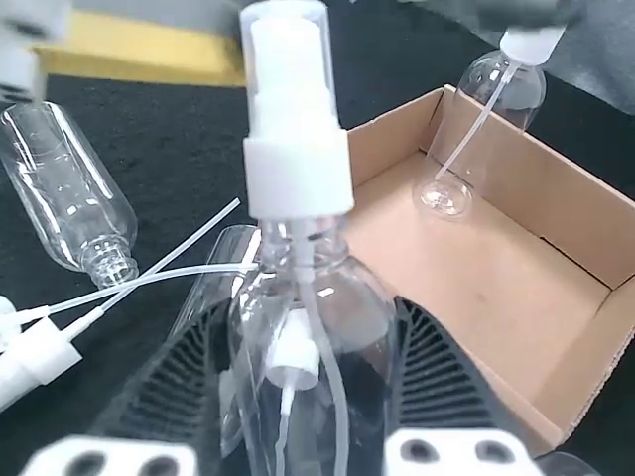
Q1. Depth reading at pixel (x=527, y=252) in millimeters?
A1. 257 mm

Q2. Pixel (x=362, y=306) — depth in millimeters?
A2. 106 mm

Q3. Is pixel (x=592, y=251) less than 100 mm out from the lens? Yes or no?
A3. No

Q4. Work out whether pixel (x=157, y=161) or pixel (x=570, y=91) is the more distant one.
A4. Pixel (x=570, y=91)

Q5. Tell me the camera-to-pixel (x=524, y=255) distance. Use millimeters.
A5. 255 mm

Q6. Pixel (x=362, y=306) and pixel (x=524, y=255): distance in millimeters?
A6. 184 mm

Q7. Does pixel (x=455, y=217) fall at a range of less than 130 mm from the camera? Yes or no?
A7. No

